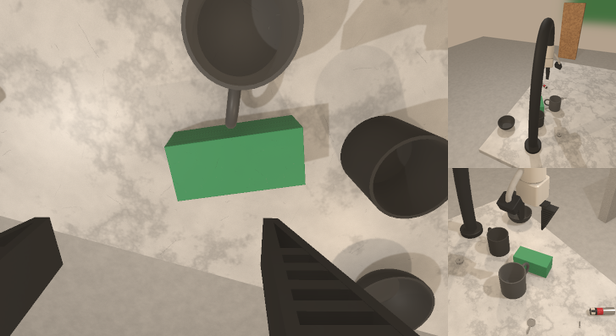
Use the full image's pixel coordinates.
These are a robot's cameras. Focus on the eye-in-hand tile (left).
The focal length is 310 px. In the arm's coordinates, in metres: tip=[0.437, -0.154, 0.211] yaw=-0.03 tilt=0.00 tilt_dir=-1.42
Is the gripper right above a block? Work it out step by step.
Block: pixel (236, 158)
Going straight down, the gripper lands at: (209, 106)
Gap right in the image: about 0.027 m
Gap up in the image: about -0.036 m
Image right, in the arm's axes = (cos(yaw), sin(yaw)) = (cos(-0.03), sin(-0.03)) = (1.000, -0.030)
Image up, in the arm's axes = (-sin(yaw), cos(yaw)) = (0.030, 1.000)
Move = gap right * image right + gap up * image up = 0.027 * (1.000, -0.030) + (-0.036) * (0.030, 1.000) = (0.026, -0.037) m
Target = tip + move = (0.437, -0.154) + (0.026, -0.037) = (0.463, -0.191) m
Length of the move = sqrt(0.026^2 + (-0.037)^2) = 0.045 m
Lined up (within 0.02 m)? 0.045 >= 0.02, so no
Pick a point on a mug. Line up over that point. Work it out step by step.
Mug: pixel (241, 37)
Going straight down, the gripper lands at: (209, 106)
Gap right in the image: about 0.031 m
Gap up in the image: about 0.063 m
Image right, in the arm's axes = (cos(yaw), sin(yaw)) = (cos(-0.03), sin(-0.03)) = (1.000, -0.030)
Image up, in the arm's axes = (-sin(yaw), cos(yaw)) = (0.030, 1.000)
Move = gap right * image right + gap up * image up = 0.031 * (1.000, -0.030) + 0.063 * (0.030, 1.000) = (0.033, 0.062) m
Target = tip + move = (0.437, -0.154) + (0.033, 0.062) = (0.470, -0.092) m
Length of the move = sqrt(0.033^2 + 0.062^2) = 0.070 m
Lined up before the move (within 0.02 m)? 0.070 >= 0.02, so no
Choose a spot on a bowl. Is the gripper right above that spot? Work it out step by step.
Bowl: pixel (400, 294)
Going straight down, the gripper lands at: (209, 106)
Gap right in the image: about 0.250 m
Gap up in the image: about -0.241 m
Image right, in the arm's axes = (cos(yaw), sin(yaw)) = (cos(-0.03), sin(-0.03)) = (1.000, -0.030)
Image up, in the arm's axes = (-sin(yaw), cos(yaw)) = (0.030, 1.000)
Move = gap right * image right + gap up * image up = 0.250 * (1.000, -0.030) + (-0.241) * (0.030, 1.000) = (0.243, -0.248) m
Target = tip + move = (0.437, -0.154) + (0.243, -0.248) = (0.680, -0.402) m
Length of the move = sqrt(0.243^2 + (-0.248)^2) = 0.347 m
Lined up (within 0.02 m)? 0.347 >= 0.02, so no
